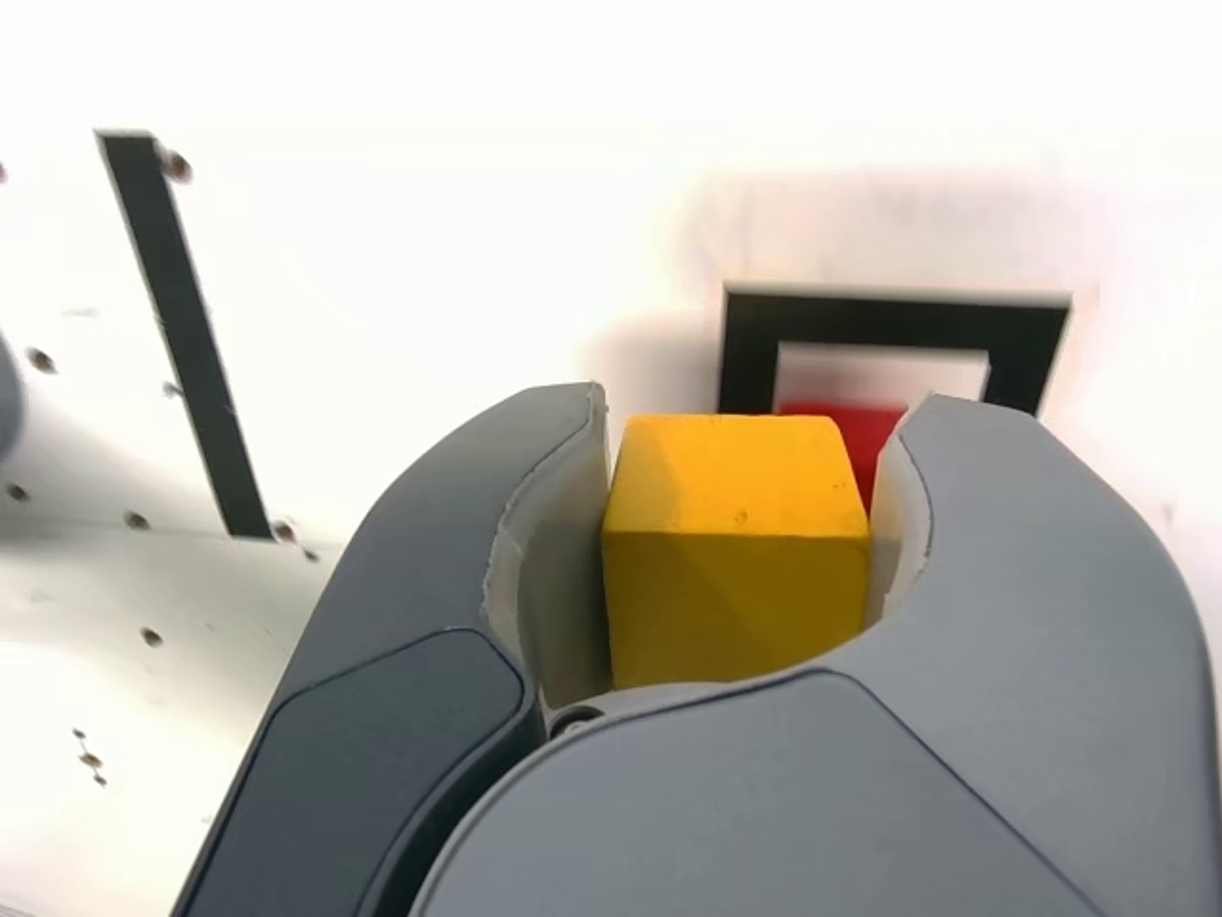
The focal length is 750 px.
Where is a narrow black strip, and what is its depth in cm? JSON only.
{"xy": [134, 157], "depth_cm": 22.5}
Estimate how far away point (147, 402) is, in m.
0.270
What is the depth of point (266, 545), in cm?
29.7
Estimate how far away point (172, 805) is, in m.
0.403
